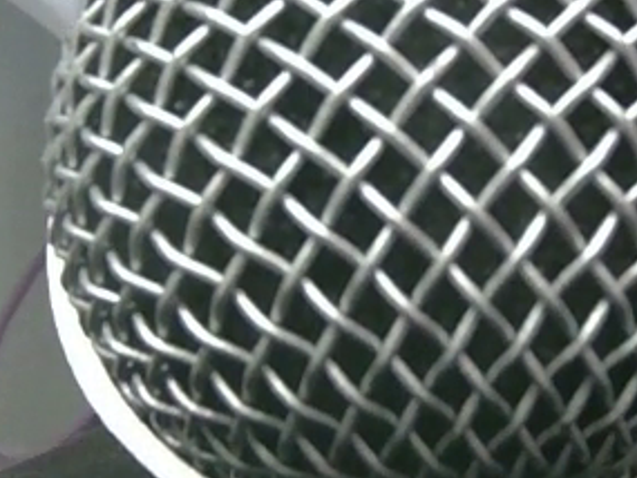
**Question:** what depth is the spot at <12, 289> at
a. 0.31 meters b. 0.63 meters
**Answer:** b

**Question:** What is the distance between the camera and the spot at <175, 83>?
a. 0.13 meters b. 0.06 meters
**Answer:** b

**Question:** What's the depth to the spot at <30, 340>?
a. 1.18 meters b. 0.16 meters c. 0.32 meters d. 0.61 meters
**Answer:** d

**Question:** Distance of the spot at <240, 416> from camera < 0.2 meters?
a. No b. Yes
**Answer:** b

**Question:** Where along the depth axis is the spot at <307, 461>, counting from the camera?
a. 0.12 meters b. 0.07 meters c. 0.02 meters d. 0.04 meters
**Answer:** b

**Question:** Let me know whether the spot at <566, 423> is farther from the camera than 0.1 meters.
a. No b. Yes
**Answer:** a

**Question:** What depth would a depth sensor at the camera report for the spot at <112, 34>?
a. 0.04 meters b. 0.01 meters c. 0.02 meters d. 0.07 meters
**Answer:** d

